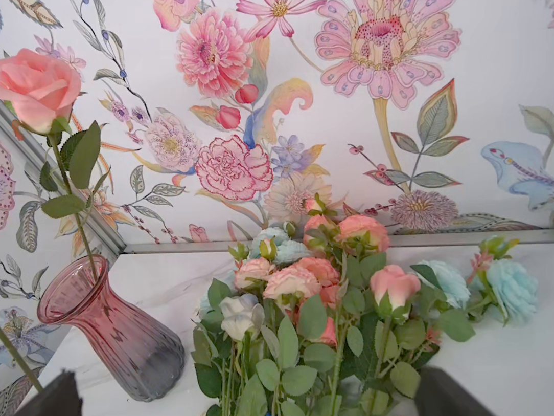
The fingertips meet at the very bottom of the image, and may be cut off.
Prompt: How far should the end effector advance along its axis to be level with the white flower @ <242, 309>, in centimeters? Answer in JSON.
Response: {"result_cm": 28.2}

